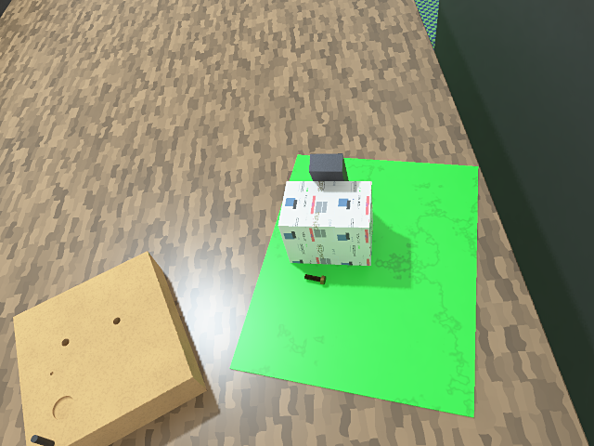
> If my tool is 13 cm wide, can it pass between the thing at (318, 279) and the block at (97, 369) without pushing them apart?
Yes.
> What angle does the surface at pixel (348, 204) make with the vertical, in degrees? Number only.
90
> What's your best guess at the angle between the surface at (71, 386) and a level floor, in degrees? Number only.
0
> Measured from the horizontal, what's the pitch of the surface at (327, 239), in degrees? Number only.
90
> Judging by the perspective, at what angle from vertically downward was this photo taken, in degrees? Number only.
37
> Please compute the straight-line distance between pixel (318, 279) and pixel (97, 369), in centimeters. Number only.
31
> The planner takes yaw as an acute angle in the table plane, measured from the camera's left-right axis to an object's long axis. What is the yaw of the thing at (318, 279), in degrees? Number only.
17
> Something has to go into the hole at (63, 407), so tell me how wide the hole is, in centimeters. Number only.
3
